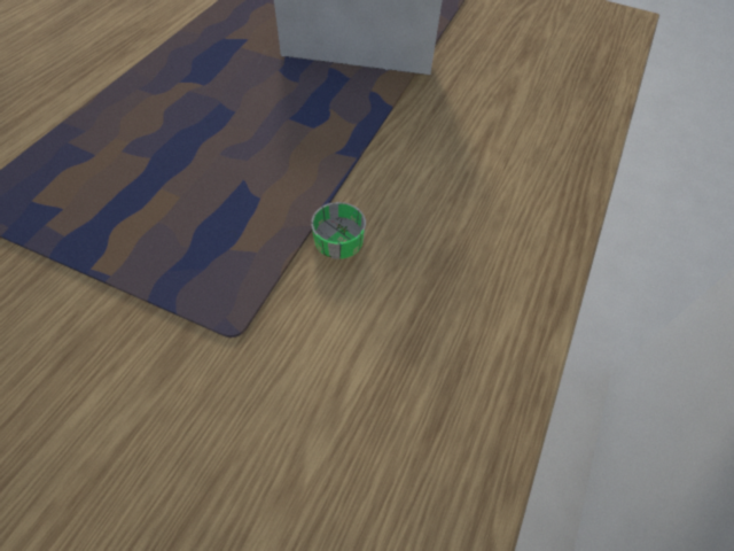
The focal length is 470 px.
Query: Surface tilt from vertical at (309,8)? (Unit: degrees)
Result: 0 degrees
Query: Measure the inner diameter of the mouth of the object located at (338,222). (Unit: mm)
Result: 31 millimeters
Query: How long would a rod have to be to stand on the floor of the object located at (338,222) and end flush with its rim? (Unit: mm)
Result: 12 millimeters
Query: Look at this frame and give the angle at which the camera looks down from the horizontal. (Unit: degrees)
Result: 56 degrees
